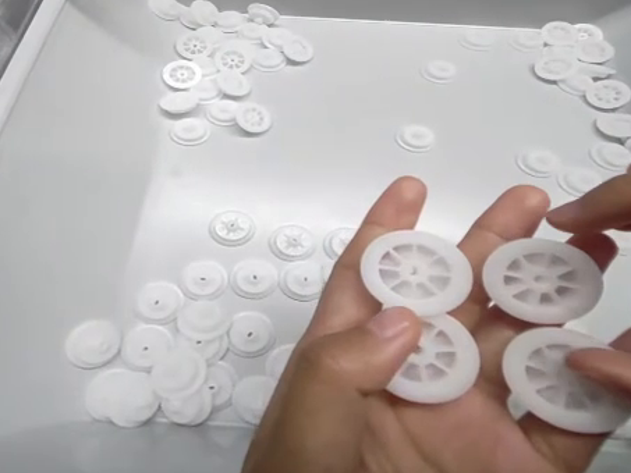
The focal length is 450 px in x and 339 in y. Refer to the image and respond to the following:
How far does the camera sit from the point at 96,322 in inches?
9.46

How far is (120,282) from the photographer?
0.811ft

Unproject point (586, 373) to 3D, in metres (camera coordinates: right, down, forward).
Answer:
(0.057, 0.036, 0.123)

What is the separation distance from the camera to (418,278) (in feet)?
0.438

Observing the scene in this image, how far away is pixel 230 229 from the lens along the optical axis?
0.268 m

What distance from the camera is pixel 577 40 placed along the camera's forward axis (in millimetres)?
345

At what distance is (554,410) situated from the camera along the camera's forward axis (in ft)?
0.439

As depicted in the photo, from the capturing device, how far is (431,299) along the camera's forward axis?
133mm

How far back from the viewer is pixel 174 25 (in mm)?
294

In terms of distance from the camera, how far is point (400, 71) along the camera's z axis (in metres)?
0.319
